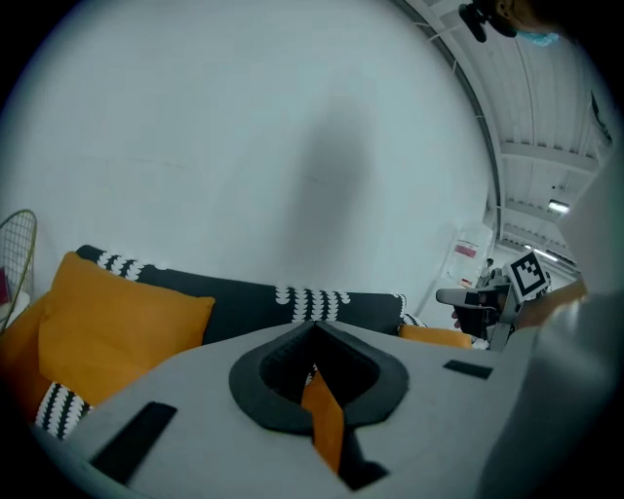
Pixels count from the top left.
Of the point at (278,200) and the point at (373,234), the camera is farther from the point at (373,234).
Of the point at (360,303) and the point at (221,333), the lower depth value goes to the point at (221,333).
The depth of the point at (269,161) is 35.4 centimetres.
